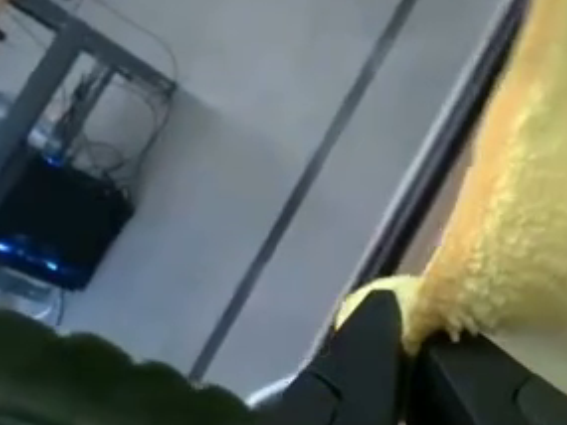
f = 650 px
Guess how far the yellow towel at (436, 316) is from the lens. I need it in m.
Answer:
0.09
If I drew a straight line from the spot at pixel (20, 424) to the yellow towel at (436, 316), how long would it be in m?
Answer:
0.19
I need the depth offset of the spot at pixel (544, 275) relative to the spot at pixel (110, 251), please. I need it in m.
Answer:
-2.92
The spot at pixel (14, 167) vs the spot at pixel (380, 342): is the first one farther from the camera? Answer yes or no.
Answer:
Yes
